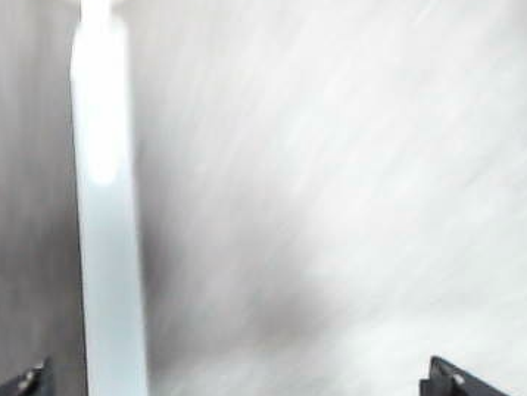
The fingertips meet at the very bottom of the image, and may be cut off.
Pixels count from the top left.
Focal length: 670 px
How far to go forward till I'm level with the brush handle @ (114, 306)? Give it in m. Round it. 0.09
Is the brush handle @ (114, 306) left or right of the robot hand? left
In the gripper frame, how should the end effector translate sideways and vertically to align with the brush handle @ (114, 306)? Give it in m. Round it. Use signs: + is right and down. (-0.04, 0.03)
